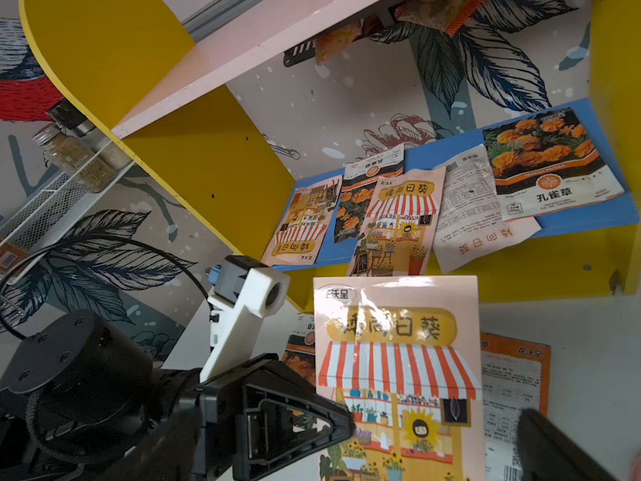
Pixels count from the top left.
How do pixel 158,108 and pixel 321,49 compare, which is closer to the camera?
pixel 158,108
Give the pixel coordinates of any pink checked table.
This photo doesn't show any pink checked table.
How far from the camera would you say pixel 195,330 is, in cm?
~78.3 cm
I'd like to know the distance between the marigold packet at 549,164 and pixel 263,403. I need it in cm.
~38.7 cm
